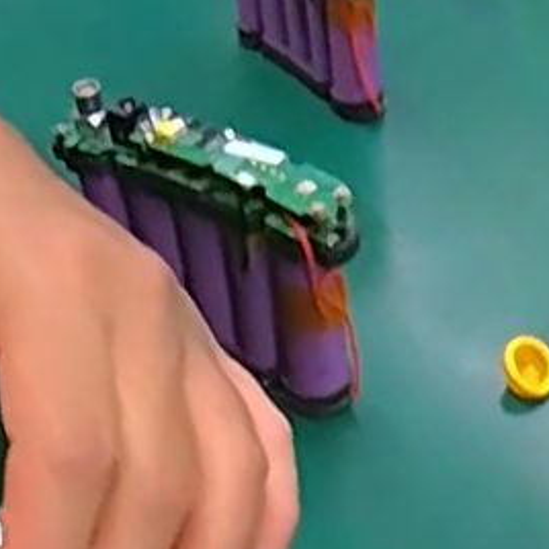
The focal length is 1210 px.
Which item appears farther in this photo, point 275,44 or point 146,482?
point 275,44

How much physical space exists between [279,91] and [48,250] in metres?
0.350

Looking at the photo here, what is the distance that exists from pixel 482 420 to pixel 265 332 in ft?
0.272

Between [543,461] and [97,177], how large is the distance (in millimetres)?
180

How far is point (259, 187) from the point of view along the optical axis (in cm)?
37.3

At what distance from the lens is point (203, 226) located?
40.7 centimetres

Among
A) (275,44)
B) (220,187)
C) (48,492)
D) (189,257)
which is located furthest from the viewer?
(275,44)

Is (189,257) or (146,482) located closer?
(146,482)

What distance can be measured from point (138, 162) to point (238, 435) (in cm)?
14.6

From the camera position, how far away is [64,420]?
0.247 m

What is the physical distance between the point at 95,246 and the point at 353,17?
277mm

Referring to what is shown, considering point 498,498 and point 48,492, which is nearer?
point 48,492

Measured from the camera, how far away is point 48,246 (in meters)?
0.273

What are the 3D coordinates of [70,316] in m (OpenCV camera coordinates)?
(-0.045, 0.009, 0.265)

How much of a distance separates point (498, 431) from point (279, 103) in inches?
9.72

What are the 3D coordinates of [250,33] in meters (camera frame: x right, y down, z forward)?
(-0.012, -0.122, 0.611)

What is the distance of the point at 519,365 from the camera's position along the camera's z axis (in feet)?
1.388

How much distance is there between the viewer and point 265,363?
1.377ft

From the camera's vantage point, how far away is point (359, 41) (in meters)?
0.530

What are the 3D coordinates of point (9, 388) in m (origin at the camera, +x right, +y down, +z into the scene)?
(-0.056, 0.024, 0.258)

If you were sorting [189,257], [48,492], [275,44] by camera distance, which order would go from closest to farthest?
[48,492] < [189,257] < [275,44]

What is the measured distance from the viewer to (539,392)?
0.420 m

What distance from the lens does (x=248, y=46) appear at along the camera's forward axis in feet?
2.028
